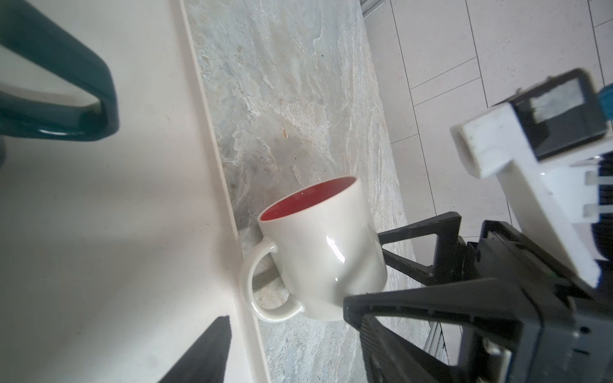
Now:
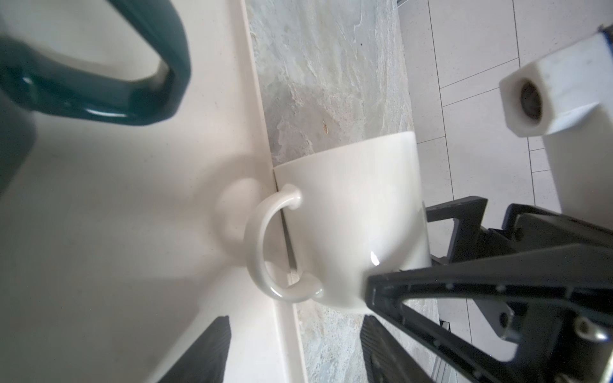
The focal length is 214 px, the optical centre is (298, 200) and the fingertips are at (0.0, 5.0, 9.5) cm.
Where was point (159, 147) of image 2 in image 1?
[116, 159]
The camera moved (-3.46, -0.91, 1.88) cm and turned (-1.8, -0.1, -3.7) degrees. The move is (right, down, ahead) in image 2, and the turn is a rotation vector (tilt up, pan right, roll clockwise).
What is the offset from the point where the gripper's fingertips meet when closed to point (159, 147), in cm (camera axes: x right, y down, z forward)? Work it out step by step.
Same point in image 1: (116, 159)
Lens distortion: small
Without the rotation = (116, 159) rotated by (1.8, 0.1, 3.7) degrees = (119, 140)
Shift in x = 119 - 159 = -40 px
Pixels from centre = 119 - 298 = -179 px
Depth = (focal length * move right - pixels from centre * move ahead) / shift = (214 * (-3.46) - (-179) * 1.88) / (-40) = (-740.44 - (-336.52)) / (-40) = -403.92 / (-40) = 10.1 cm
Right of the camera ≈ -6.5 cm
Down from the camera ≈ -2.3 cm
From the fingertips = (right, down, depth) - fingertips = (-6.5, -2.3, 10.1) - (0.0, 5.0, 9.5) = (-6.5, -7.3, 0.6) cm
Between the fingers? no
